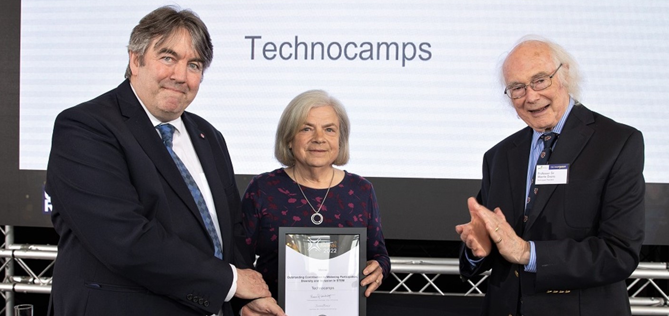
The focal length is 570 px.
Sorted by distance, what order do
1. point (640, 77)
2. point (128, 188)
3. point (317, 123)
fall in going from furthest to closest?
point (640, 77), point (317, 123), point (128, 188)

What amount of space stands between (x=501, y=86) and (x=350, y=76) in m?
1.84

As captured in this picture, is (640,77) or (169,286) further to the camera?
(640,77)

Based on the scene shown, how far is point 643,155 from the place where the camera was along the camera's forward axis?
2054 mm

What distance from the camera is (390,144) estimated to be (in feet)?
13.4

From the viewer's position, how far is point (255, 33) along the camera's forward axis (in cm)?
416

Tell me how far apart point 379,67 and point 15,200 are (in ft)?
9.66

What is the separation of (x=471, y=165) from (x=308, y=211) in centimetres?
191

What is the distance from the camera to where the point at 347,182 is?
2.67 meters

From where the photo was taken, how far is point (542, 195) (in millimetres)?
2095

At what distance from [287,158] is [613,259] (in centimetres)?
143

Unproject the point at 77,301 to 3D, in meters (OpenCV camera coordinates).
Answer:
(-0.82, 0.46, 1.81)

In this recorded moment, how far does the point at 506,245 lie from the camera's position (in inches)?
78.9

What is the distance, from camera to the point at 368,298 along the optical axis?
3.78 meters

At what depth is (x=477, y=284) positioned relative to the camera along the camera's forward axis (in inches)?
162

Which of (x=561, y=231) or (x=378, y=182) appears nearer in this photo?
(x=561, y=231)

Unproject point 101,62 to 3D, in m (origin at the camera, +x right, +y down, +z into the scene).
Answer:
(-1.76, -0.72, 4.28)

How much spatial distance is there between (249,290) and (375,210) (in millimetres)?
877

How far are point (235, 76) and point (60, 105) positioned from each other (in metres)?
1.39

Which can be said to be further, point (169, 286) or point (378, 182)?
point (378, 182)

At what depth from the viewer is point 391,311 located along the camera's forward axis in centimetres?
353

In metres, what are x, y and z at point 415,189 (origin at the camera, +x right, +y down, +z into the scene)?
(0.58, 0.23, 4.10)

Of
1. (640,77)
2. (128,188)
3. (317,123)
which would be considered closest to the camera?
(128,188)
